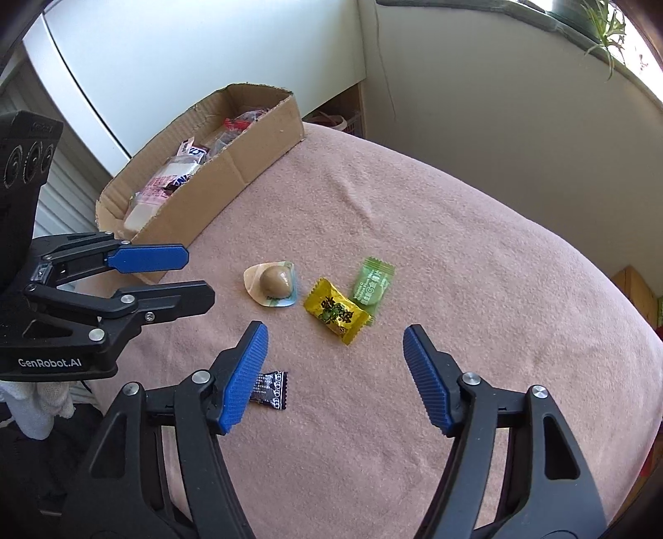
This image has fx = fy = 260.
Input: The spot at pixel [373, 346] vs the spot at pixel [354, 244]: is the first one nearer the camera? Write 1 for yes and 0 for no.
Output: 1
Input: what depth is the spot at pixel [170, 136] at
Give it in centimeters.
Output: roughly 27.8 centimeters
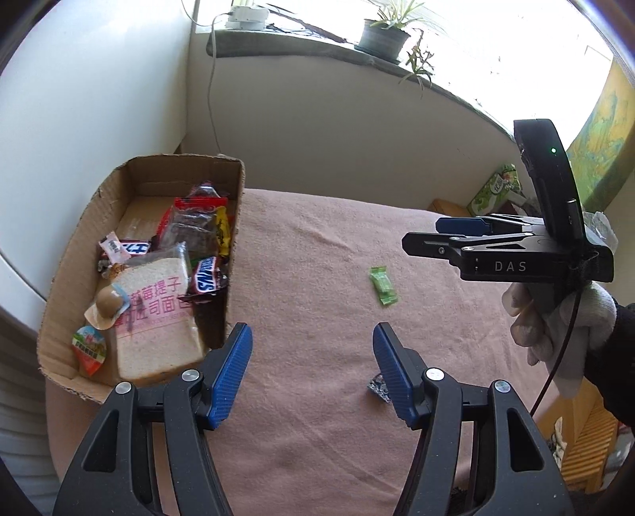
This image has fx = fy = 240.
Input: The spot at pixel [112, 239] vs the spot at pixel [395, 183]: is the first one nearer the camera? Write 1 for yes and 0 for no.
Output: 1
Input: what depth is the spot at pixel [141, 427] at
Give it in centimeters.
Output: roughly 5.1 centimeters
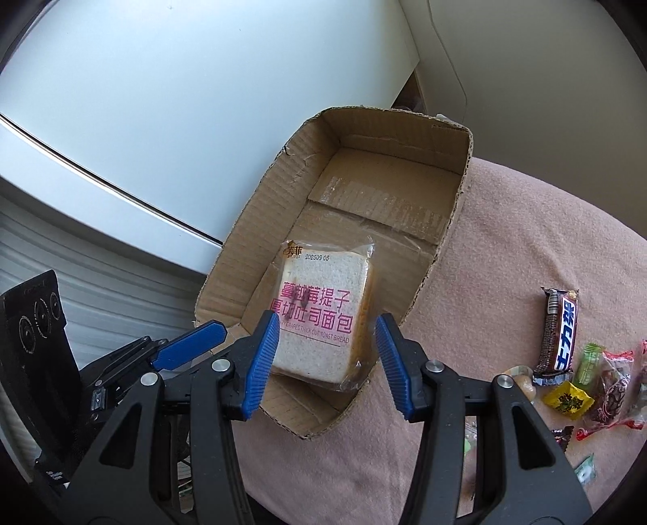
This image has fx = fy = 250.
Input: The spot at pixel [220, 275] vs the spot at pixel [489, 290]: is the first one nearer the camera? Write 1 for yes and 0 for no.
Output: 0
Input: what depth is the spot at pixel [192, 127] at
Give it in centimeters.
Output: roughly 20.0 centimeters
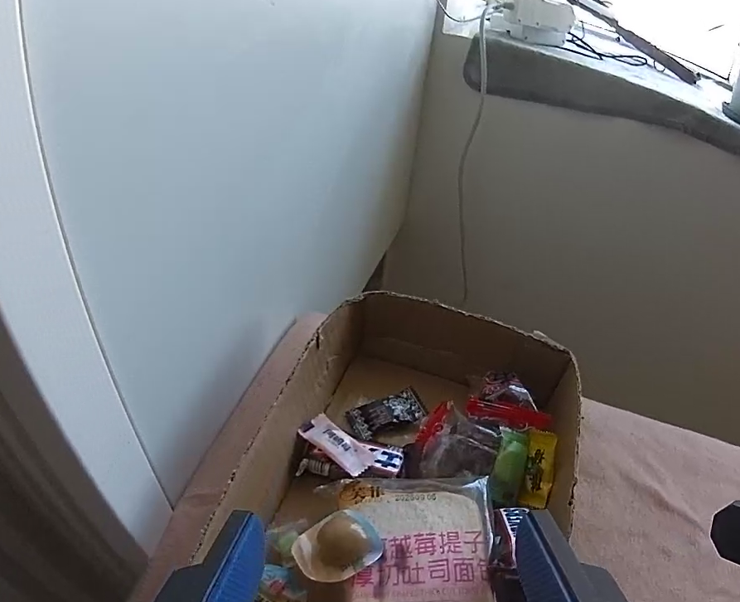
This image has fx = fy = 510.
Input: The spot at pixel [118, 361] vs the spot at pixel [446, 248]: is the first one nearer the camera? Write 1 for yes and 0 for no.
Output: 1
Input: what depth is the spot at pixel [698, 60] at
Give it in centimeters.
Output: roughly 105.6 centimeters
